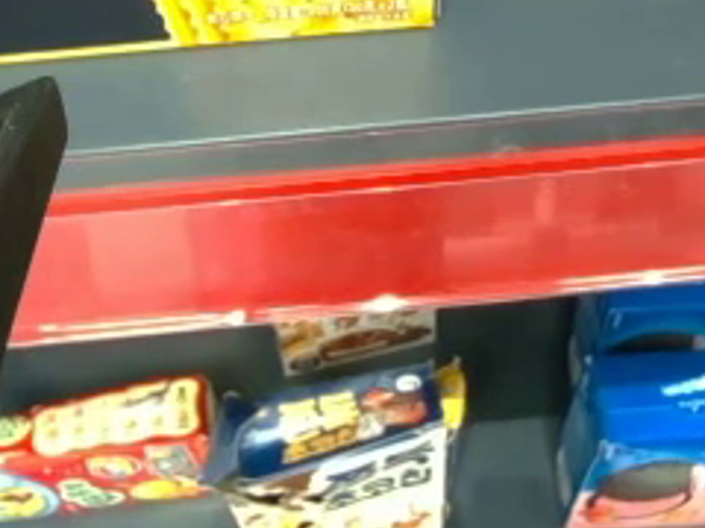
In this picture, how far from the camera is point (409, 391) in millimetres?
~466 mm

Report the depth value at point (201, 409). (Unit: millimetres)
~539 mm

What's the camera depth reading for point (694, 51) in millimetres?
~241 mm

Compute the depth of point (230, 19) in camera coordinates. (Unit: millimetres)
~234 mm

